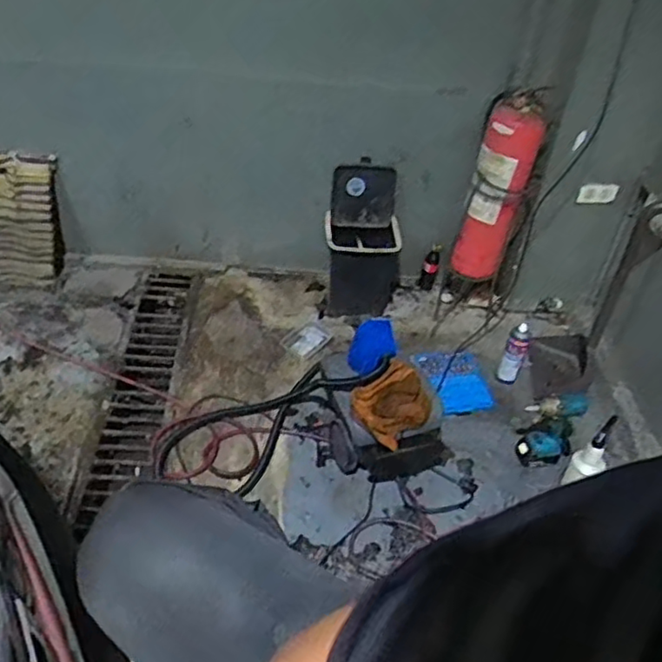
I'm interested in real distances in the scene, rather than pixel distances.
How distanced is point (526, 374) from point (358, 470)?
0.613 meters

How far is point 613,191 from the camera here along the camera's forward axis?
6.089 feet

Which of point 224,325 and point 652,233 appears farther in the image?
point 224,325

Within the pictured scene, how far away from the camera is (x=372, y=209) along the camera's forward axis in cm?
208.4

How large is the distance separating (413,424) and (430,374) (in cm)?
34.2

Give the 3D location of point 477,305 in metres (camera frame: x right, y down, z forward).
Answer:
(0.484, -0.085, 2.167)

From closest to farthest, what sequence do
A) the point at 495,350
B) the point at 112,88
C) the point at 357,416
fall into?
the point at 357,416 < the point at 112,88 < the point at 495,350

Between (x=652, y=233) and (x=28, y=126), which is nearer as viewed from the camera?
(x=652, y=233)

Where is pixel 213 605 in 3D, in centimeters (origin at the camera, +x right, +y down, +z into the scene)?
(-8.5, 19.8, 47.3)

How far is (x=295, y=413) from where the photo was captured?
1.867 meters

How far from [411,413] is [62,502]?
894mm

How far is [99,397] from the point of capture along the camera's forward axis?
6.117ft

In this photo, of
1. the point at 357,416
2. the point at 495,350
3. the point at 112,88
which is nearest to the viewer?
the point at 357,416

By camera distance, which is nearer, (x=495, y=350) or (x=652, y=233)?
(x=652, y=233)

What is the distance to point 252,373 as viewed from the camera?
1.972m

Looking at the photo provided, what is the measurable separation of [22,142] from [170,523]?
6.311 ft

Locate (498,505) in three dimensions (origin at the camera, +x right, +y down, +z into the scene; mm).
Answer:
(439, 457, 1721)

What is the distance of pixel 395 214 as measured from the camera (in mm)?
2059

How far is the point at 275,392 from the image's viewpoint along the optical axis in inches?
75.08

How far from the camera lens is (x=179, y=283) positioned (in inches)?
87.07

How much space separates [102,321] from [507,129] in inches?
52.06

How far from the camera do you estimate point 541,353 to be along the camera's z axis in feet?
6.770

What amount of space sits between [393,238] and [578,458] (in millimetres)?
874
